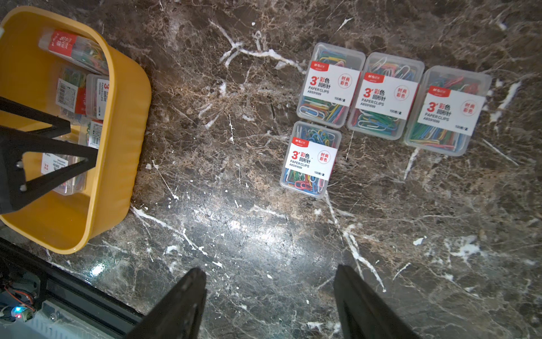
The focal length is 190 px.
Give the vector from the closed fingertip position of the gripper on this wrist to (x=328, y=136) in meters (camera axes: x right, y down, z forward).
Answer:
(0.060, -0.082, 0.103)

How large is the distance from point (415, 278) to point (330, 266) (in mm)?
95

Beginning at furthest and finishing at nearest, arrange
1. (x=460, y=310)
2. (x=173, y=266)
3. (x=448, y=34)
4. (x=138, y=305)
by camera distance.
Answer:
(x=138, y=305) > (x=173, y=266) > (x=460, y=310) > (x=448, y=34)

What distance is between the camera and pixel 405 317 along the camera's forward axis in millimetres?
224

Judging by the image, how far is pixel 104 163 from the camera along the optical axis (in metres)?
0.205

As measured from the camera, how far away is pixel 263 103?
0.753 feet

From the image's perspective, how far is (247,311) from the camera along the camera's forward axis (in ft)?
0.865

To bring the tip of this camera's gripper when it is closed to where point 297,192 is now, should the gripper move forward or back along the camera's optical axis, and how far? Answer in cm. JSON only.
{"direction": "forward", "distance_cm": 13.9}

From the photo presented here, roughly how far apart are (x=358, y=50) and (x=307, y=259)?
9.22 inches

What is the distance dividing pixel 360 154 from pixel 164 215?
0.271 meters

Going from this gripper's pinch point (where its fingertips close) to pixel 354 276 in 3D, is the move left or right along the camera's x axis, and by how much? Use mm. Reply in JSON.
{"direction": "right", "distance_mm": 36}

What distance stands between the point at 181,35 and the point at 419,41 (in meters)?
0.271

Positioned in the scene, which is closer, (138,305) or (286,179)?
(286,179)

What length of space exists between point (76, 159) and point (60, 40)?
13.5cm

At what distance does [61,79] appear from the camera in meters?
0.246

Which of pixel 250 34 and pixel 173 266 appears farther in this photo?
pixel 173 266

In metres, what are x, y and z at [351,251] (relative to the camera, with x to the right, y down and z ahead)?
(0.097, 0.093, 0.228)

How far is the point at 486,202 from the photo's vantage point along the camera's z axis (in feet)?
0.646

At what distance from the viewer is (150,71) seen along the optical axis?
25.2 cm

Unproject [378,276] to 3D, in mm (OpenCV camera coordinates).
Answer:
(129, 120, 225)

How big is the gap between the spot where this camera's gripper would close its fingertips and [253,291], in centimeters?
19.6

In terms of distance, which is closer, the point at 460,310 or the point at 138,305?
the point at 460,310

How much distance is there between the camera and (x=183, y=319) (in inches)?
2.91

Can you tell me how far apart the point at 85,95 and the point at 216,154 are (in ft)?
0.615

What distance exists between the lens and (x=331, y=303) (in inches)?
9.44

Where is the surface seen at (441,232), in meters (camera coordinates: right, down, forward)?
(0.188, 0.065, 0.208)

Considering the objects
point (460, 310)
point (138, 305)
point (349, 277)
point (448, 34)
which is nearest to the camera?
point (349, 277)
